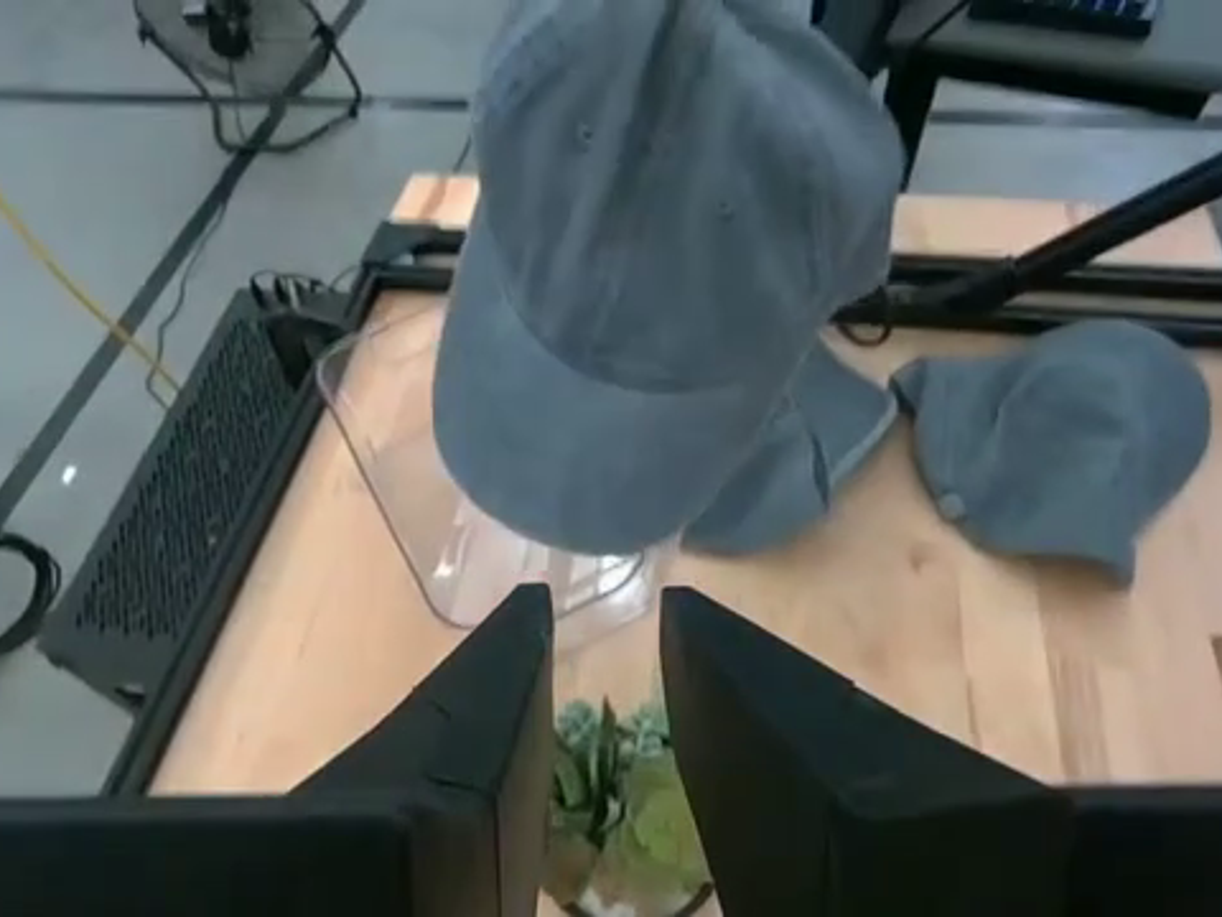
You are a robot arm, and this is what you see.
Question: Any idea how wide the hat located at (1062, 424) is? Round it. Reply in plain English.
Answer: From the image, the width of the hat located at (1062, 424) is estimated at 20 cm.

